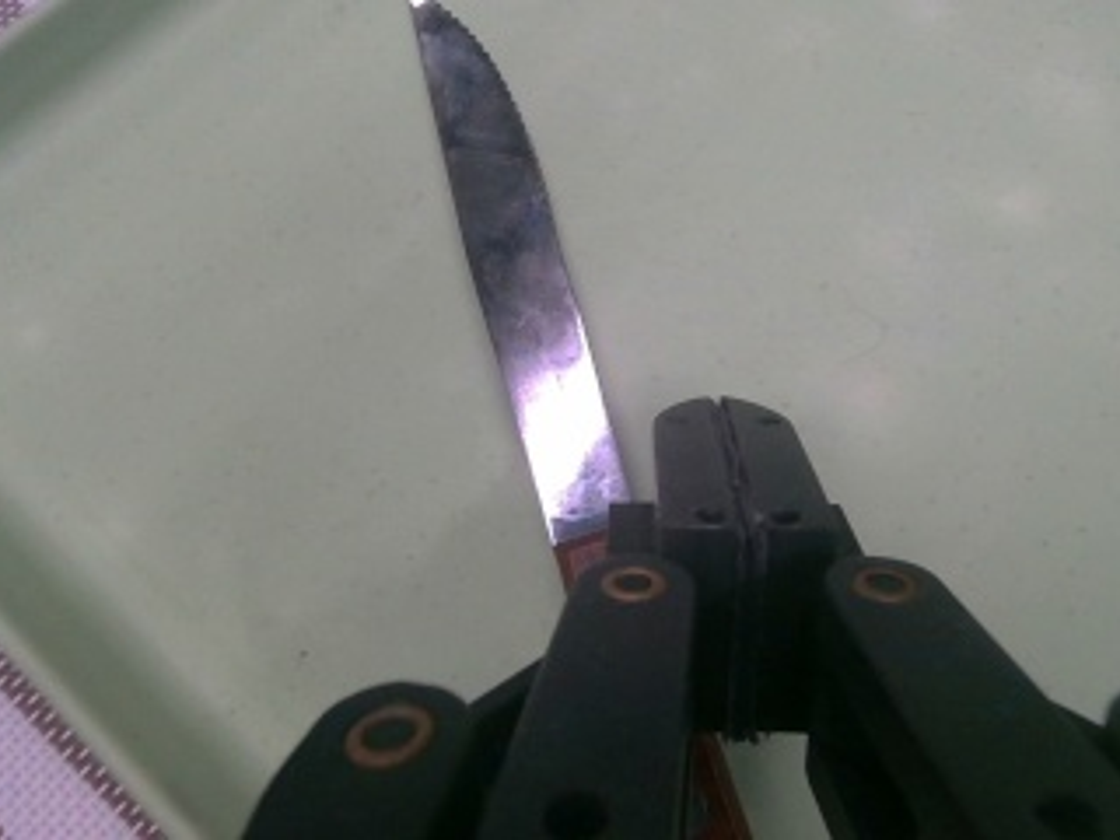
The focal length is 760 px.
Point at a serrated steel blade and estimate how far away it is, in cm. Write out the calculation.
Pixel: (512, 264)
Edges: (472, 276), (560, 252)
Size in the image = √((560 − 472)² + (276 − 252)²) = 91 px
Real size ≈ 1.5 cm
Depth = focal length × real size / size in the image = 760 × 1.5 / 91 = 12.5 cm
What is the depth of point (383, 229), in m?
0.129
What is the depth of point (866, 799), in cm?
6.3
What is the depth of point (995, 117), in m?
0.136
